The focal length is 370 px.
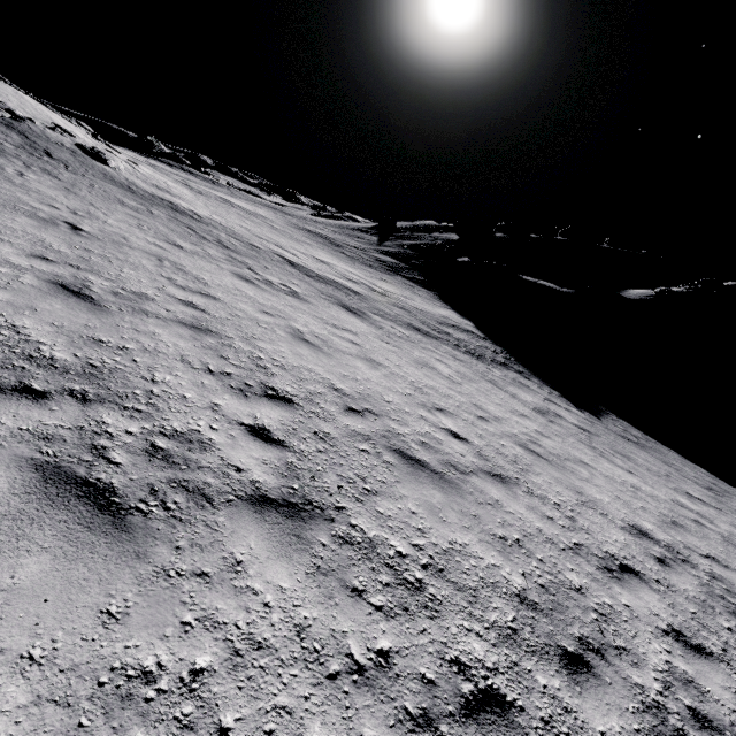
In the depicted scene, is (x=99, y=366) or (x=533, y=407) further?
(x=533, y=407)

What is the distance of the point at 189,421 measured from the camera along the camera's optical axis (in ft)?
13.8

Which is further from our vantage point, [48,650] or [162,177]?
[162,177]

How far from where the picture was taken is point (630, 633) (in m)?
4.29

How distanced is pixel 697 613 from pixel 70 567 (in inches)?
301

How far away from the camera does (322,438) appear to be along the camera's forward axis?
510cm

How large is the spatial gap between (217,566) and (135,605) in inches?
22.9

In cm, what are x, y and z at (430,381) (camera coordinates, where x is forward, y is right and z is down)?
(1003, 171, 36)

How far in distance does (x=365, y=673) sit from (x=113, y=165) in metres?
22.2

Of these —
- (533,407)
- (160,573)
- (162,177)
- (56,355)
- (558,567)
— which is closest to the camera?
(160,573)

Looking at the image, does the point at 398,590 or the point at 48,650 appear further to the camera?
the point at 398,590

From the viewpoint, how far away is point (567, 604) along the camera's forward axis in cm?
425

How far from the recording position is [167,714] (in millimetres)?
1980

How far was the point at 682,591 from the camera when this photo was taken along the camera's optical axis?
5707mm

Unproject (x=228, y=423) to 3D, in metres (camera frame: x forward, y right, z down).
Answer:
(4.47, -1.70, 0.68)

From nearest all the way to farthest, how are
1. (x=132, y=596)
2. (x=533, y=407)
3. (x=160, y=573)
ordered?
1. (x=132, y=596)
2. (x=160, y=573)
3. (x=533, y=407)

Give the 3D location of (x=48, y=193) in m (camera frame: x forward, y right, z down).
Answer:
(9.87, -8.56, -4.67)

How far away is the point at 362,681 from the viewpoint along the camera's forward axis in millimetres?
2561

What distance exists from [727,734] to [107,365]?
760cm

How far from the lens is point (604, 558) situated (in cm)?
558

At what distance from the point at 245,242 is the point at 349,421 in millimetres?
14936

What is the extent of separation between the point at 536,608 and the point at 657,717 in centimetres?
120

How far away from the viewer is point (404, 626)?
10.1 ft
